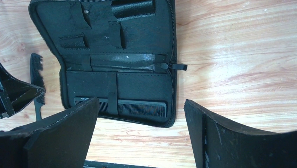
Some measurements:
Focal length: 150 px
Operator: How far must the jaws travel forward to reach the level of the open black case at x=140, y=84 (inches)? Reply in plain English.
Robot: The fingertips would draw level with the open black case at x=140, y=84 after a forward move of 2.9in.
